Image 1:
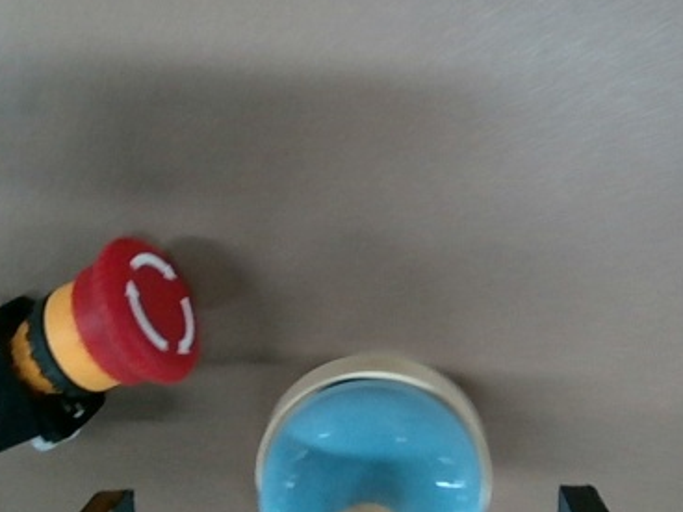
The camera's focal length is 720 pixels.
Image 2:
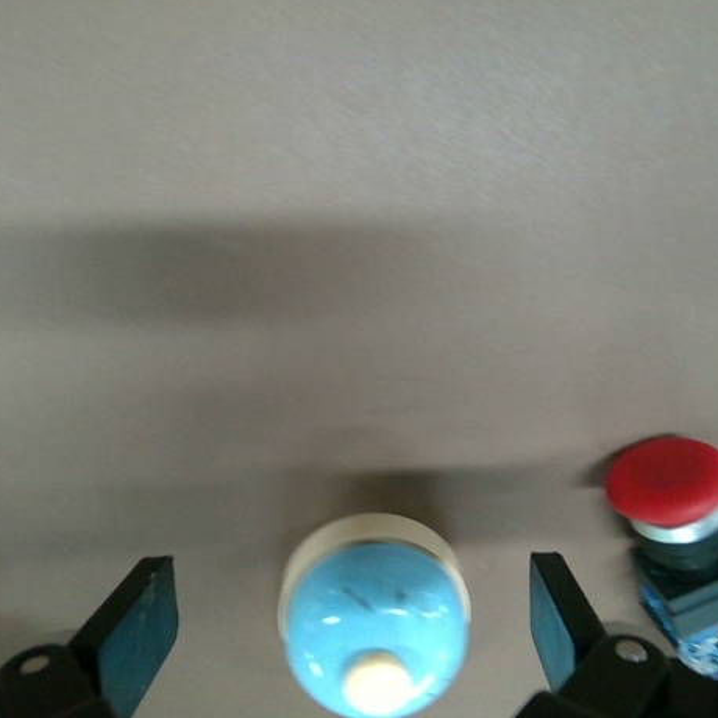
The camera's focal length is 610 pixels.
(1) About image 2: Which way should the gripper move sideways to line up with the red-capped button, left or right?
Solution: right
